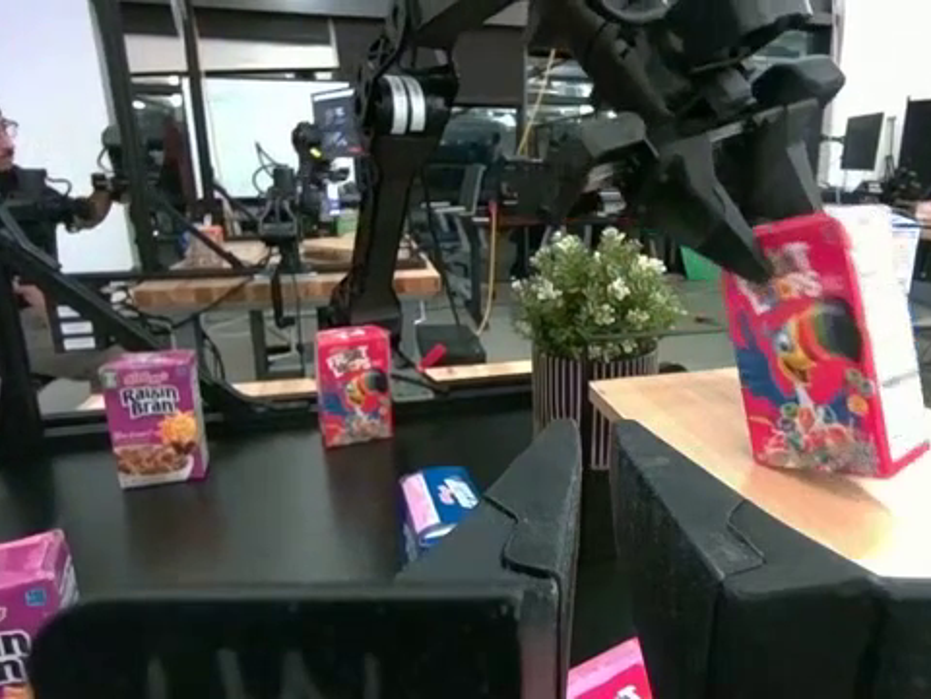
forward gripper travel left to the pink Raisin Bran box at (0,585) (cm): 12.0
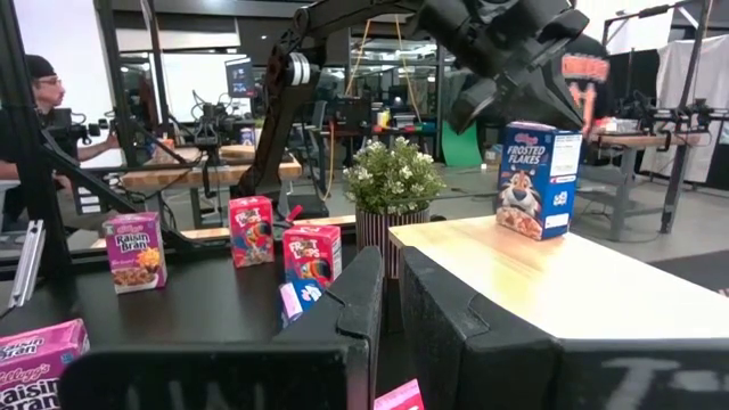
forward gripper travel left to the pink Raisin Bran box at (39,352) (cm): 11.8
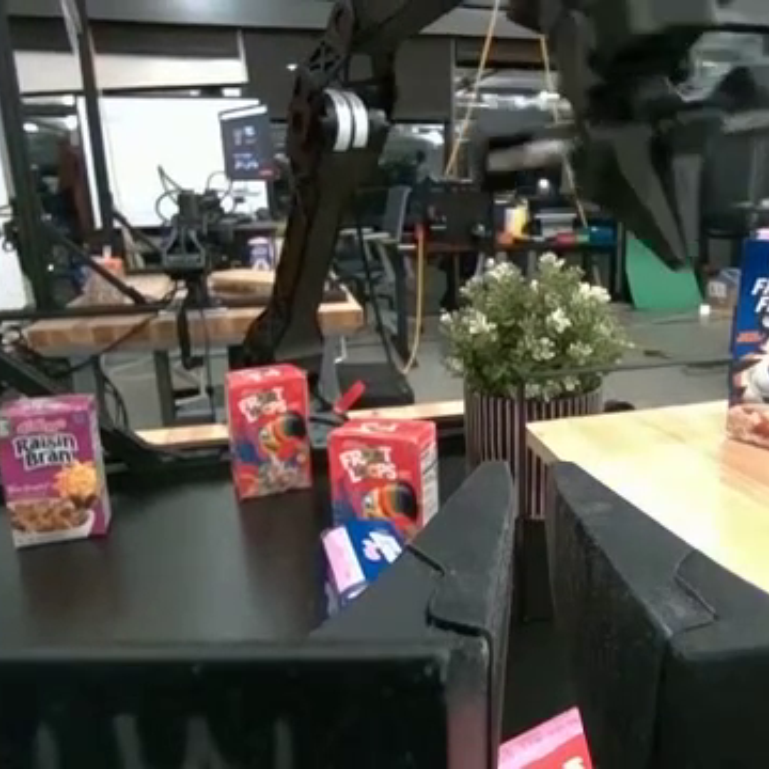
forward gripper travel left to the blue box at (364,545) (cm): 19.8
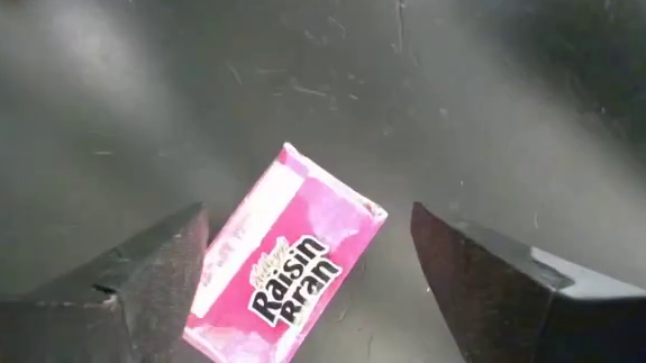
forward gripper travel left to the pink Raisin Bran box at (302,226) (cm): 0.8
